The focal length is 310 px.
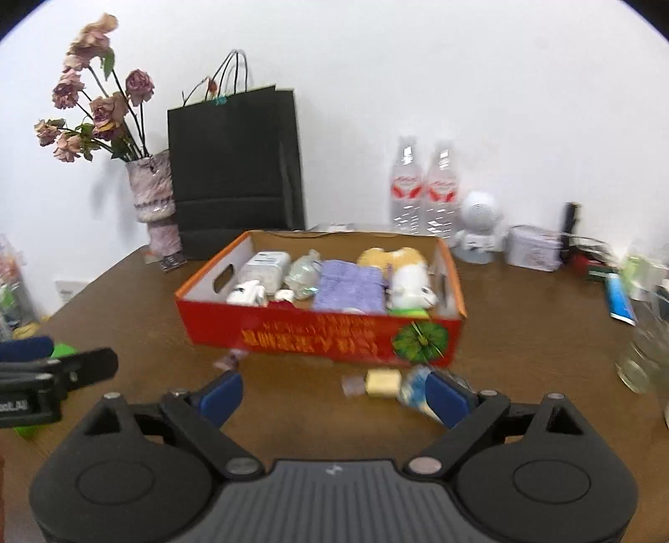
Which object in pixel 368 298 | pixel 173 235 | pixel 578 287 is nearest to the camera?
pixel 368 298

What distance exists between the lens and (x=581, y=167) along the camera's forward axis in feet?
1.483

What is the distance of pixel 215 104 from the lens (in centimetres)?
44.8

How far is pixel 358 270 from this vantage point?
16.67 inches

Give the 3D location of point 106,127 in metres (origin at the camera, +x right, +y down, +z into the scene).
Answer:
(-0.425, -0.319, 0.388)

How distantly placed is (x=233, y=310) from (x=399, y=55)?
525 mm

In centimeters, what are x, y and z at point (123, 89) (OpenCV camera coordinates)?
(-52.5, -52.1, 49.5)

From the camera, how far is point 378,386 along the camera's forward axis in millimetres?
284

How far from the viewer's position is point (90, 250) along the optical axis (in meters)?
0.818

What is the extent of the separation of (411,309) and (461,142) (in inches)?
14.27

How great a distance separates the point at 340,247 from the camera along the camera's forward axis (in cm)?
50.2

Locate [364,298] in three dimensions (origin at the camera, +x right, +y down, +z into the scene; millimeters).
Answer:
(37, -2, 404)

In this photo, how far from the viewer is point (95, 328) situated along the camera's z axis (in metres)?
0.404

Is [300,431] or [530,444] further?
[300,431]

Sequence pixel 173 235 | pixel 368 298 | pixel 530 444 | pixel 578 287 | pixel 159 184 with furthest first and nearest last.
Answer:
pixel 173 235 > pixel 159 184 > pixel 578 287 > pixel 368 298 > pixel 530 444

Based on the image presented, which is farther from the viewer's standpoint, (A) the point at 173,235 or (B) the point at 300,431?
(A) the point at 173,235

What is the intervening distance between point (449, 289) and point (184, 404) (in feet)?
1.076

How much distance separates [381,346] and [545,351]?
0.222m

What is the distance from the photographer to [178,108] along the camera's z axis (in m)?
0.456

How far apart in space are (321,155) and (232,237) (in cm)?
23.9

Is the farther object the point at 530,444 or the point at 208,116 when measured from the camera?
the point at 208,116

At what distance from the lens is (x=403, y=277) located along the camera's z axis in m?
0.407

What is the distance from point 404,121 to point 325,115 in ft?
0.502
